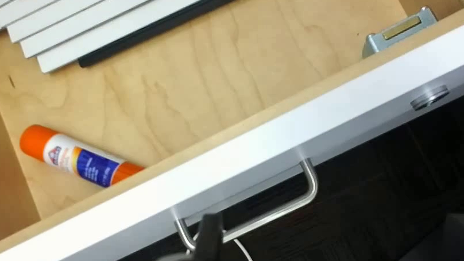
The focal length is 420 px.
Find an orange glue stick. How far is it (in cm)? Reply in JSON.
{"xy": [80, 156], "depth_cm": 31.9}
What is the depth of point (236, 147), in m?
0.228
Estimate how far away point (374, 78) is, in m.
0.221
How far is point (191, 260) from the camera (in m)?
0.123
